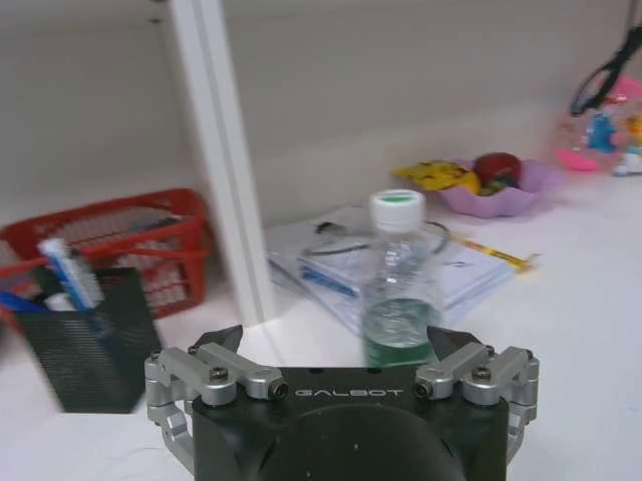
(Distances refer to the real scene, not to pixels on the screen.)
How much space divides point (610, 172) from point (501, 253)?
0.43 meters

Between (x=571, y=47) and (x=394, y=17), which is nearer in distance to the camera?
(x=394, y=17)

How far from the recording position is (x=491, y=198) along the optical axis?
585mm

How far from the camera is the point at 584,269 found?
46.7 cm

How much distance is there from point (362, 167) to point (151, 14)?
0.39m

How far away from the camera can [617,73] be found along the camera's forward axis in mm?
506

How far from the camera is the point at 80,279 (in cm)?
34.2

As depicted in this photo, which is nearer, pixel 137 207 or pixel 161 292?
pixel 161 292

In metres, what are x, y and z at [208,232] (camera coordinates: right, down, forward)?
(-0.141, -0.015, 0.510)

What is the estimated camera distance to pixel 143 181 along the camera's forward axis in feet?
1.82

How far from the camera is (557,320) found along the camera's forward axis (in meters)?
0.39

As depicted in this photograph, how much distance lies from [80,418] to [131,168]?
0.33m

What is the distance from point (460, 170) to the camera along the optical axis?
2.106ft

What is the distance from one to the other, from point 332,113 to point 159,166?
10.95 inches

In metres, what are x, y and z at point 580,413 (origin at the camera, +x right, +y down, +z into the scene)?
(0.196, 0.126, 0.290)

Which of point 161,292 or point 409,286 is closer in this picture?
point 409,286

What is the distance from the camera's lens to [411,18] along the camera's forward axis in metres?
0.62
